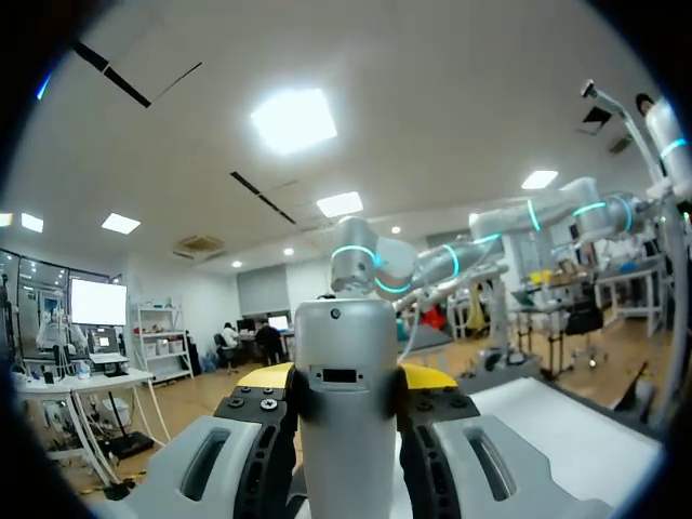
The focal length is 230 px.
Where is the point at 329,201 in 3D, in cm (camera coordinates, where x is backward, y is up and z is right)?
(-318.4, 94.3, -31.7)

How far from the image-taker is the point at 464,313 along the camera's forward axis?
4632 millimetres

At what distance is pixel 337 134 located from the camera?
1923 mm

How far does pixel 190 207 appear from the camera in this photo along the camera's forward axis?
2422 millimetres

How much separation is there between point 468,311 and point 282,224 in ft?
12.888

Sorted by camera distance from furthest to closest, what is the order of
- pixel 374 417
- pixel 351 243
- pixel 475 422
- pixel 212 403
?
pixel 212 403, pixel 351 243, pixel 374 417, pixel 475 422

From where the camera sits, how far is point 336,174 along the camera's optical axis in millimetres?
2590

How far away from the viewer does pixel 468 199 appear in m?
3.664

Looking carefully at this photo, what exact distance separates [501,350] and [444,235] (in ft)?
12.573

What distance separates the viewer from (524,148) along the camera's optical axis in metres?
2.123

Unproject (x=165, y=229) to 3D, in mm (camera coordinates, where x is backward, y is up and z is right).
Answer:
(-2715, 597, -2932)

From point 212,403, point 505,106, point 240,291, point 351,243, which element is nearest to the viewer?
point 351,243

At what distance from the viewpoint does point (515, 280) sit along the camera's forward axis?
13.987ft

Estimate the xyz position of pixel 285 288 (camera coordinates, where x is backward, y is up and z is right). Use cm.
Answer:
(-522.4, -48.7, -153.4)

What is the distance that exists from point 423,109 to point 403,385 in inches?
89.17

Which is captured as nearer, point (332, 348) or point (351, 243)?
point (332, 348)

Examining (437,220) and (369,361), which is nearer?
(369,361)

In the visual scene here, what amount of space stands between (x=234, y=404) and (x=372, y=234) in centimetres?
50.6

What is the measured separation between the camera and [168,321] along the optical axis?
355.4 cm

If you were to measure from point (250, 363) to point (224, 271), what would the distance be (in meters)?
2.347

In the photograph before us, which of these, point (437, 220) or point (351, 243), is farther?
point (437, 220)

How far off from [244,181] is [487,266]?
2.668m

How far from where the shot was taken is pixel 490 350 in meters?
2.003
